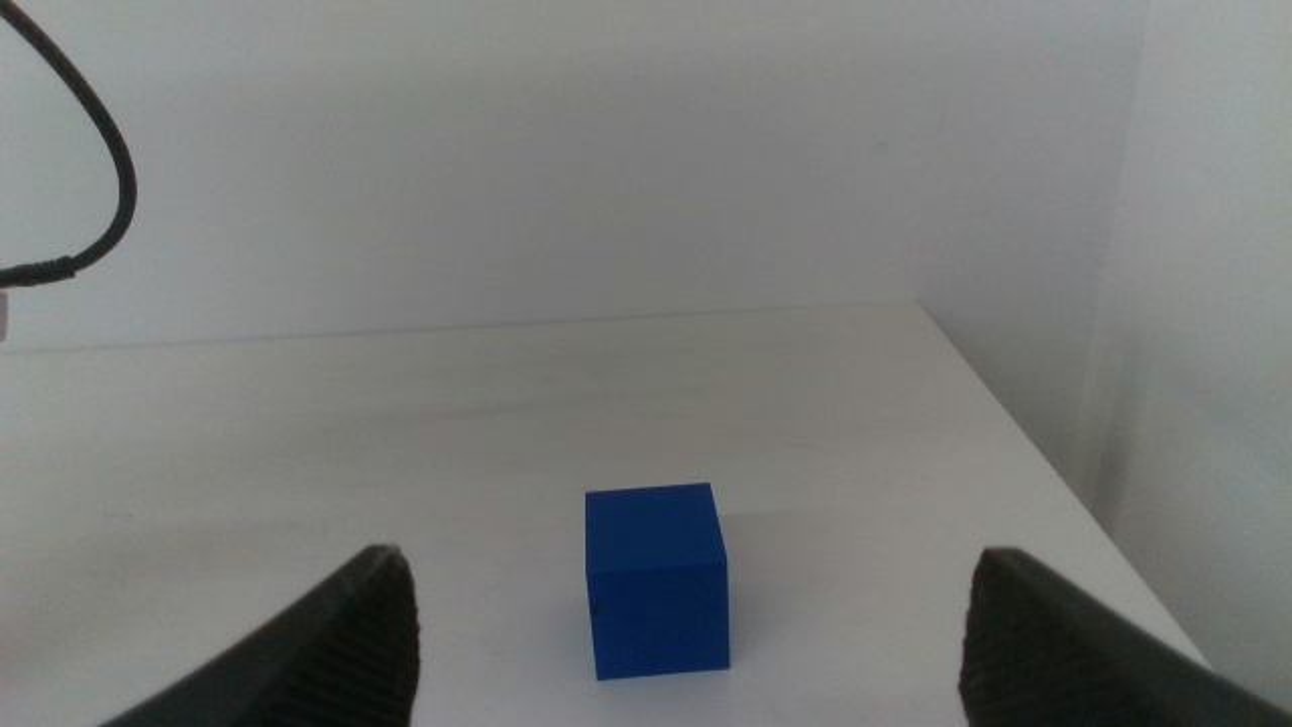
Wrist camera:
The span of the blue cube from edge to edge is 47 mm.
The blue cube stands 50 mm high.
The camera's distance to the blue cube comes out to 318 mm.
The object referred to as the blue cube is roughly 68 mm long.
